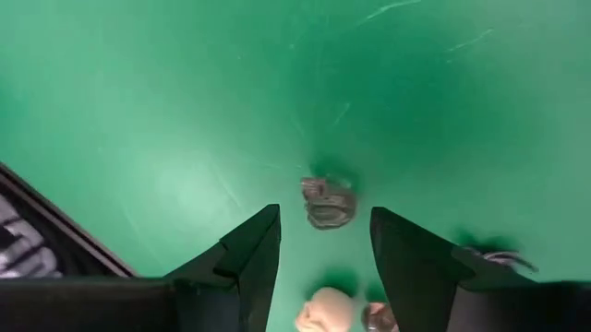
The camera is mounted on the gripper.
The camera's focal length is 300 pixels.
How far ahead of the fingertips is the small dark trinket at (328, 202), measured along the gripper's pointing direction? 0.3 inches
